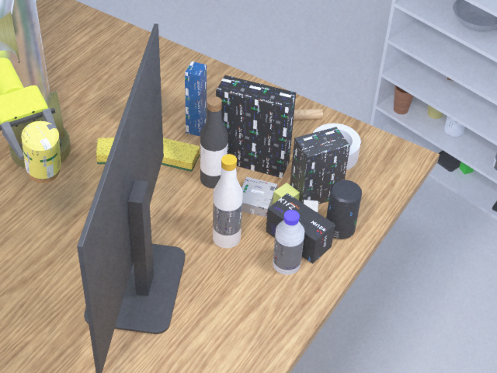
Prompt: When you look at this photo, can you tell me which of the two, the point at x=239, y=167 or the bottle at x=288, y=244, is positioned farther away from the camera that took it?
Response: the point at x=239, y=167

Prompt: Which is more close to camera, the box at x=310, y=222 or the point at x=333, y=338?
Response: the box at x=310, y=222

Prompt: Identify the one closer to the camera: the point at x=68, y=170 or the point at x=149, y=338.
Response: the point at x=149, y=338

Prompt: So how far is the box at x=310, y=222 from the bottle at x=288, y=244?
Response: about 0.10 metres

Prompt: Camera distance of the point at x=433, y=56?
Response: about 2.87 metres

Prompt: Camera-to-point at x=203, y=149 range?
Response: about 1.95 metres

